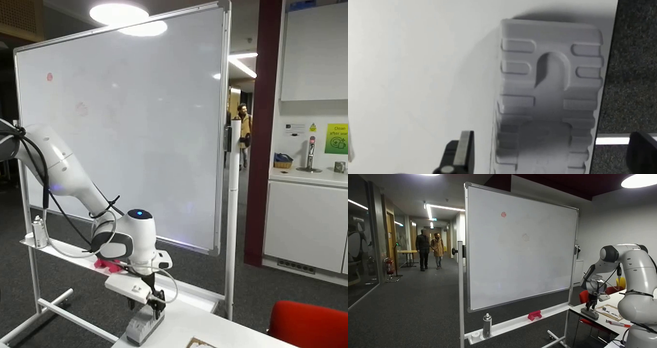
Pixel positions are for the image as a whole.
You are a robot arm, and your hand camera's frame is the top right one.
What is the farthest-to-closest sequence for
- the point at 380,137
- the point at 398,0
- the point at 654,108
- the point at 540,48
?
1. the point at 654,108
2. the point at 380,137
3. the point at 398,0
4. the point at 540,48

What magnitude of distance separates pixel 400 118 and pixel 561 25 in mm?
132

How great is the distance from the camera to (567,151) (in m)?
0.156

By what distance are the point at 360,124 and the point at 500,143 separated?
0.389 ft

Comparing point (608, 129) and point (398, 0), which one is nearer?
point (398, 0)

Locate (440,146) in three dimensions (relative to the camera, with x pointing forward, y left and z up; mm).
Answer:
(217, 48, -47)

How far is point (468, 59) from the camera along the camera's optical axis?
0.642ft

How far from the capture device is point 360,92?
0.201 m

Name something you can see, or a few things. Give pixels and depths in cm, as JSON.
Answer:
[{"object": "grey ribbed block", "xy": [553, 101], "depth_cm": 15.0}, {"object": "table", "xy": [413, 61], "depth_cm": 19.5}]

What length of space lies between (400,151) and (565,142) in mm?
133

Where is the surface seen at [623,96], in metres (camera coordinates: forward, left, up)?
(1.021, -0.433, -0.034)

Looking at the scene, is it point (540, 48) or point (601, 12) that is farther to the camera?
point (601, 12)

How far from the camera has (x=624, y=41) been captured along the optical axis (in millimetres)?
959

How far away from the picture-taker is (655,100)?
1030 millimetres

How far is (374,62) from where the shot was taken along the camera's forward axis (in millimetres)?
194

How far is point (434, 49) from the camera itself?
0.633 feet

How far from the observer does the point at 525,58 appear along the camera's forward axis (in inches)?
5.76

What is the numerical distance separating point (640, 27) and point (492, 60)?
0.895 metres
